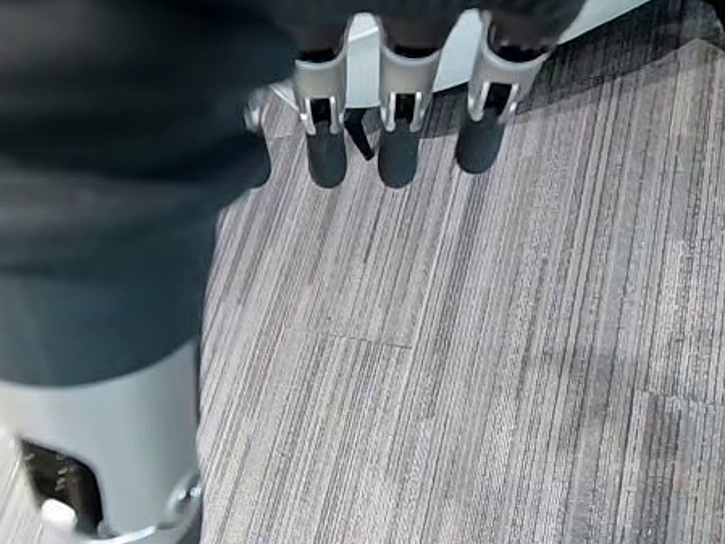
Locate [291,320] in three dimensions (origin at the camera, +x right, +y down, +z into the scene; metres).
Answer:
(-0.129, 0.087, 0.905)

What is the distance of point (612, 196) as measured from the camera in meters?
0.706

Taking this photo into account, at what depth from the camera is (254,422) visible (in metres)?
0.861

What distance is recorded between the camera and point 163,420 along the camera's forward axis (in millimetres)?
64

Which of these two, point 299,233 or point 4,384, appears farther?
point 299,233

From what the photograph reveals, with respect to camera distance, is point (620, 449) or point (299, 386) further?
point (299, 386)

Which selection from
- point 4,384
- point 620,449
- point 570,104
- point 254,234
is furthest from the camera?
point 254,234

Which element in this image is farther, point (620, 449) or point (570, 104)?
point (570, 104)

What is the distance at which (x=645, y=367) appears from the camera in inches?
24.28

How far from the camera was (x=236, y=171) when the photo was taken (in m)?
0.059

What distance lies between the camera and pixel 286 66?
0.067 metres

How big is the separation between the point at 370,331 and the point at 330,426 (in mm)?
160

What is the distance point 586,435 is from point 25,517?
1.211 m

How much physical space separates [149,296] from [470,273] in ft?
2.398

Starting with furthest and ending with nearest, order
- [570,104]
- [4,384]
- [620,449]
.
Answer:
[570,104], [620,449], [4,384]

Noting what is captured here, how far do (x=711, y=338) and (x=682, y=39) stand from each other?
16.23 inches

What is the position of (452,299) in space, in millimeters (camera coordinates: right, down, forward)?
(129, 40, 759)

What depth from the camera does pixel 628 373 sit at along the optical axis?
0.622 meters

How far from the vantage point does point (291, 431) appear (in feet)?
2.663

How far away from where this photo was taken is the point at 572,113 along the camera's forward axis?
2.562 ft

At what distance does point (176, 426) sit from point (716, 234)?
0.711m

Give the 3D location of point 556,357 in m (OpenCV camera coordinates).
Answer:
(0.236, 0.106, 0.663)
